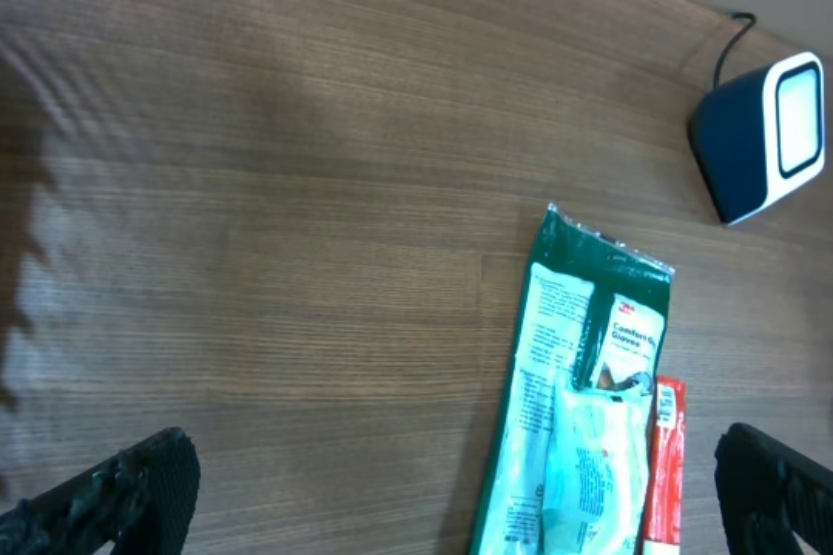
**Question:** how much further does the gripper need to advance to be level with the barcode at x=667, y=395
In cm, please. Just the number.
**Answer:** 24.3

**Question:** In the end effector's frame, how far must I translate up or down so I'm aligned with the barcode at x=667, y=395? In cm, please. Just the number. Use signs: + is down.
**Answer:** +18.4

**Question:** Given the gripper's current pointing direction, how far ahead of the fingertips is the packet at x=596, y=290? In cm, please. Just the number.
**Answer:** 25.9

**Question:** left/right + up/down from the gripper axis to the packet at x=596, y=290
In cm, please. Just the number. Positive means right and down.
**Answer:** [+10.1, +9.9]

